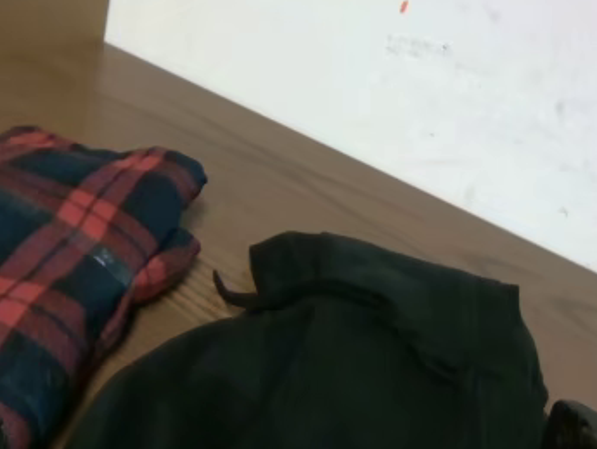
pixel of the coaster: Coaster not found.
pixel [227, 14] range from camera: 65 cm.
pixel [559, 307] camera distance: 50 cm.
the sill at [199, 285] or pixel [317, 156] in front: Not visible.
